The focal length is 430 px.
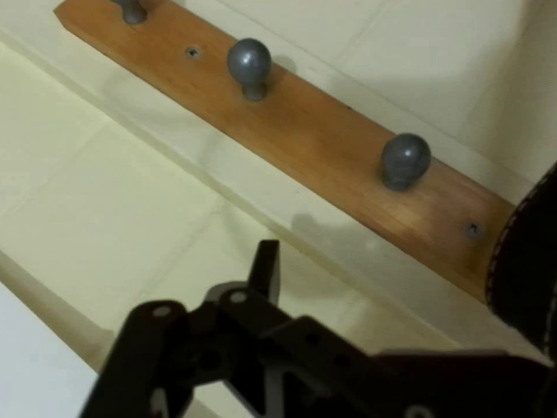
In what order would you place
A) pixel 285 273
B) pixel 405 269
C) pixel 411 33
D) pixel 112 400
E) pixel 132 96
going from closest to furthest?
pixel 112 400 → pixel 405 269 → pixel 285 273 → pixel 132 96 → pixel 411 33

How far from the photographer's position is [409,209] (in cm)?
18.5

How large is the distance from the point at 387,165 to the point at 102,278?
0.15 meters

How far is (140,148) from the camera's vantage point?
0.25 meters

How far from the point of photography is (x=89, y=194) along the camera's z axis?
0.24 m

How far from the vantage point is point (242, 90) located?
0.21m

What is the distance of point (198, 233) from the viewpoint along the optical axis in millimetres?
226

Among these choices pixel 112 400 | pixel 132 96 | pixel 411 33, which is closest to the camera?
pixel 112 400

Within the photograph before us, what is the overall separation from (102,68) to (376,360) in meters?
0.23

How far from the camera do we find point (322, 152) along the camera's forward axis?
0.20 metres

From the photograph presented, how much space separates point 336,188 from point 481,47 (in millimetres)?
157

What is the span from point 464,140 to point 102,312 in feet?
0.71

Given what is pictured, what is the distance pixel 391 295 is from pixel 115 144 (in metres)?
0.17

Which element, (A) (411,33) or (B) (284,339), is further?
(A) (411,33)

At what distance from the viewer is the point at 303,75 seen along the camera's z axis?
0.23m

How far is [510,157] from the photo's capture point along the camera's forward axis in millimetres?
236

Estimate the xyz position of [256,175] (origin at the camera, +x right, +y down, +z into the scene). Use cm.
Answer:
(-1.1, -1.7, 21.2)

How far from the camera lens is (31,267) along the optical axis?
226 mm

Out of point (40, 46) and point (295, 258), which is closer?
point (295, 258)

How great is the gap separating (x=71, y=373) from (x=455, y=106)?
0.24 metres

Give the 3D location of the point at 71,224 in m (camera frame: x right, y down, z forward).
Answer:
(-0.108, 0.008, 0.233)

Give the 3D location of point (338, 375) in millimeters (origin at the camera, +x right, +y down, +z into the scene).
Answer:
(11, 32, 80)

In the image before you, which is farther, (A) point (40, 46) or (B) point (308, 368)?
(A) point (40, 46)
